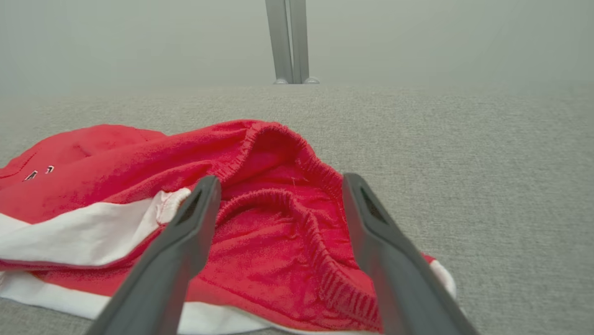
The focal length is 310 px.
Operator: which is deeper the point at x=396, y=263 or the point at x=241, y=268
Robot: The point at x=241, y=268.
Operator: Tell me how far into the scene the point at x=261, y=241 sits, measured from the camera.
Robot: The camera is 169 mm from the point at x=261, y=241.
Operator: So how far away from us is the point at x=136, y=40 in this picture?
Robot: 667 mm, roughly.
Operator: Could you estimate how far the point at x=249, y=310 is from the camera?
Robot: The point at x=249, y=310 sits about 152 mm away.
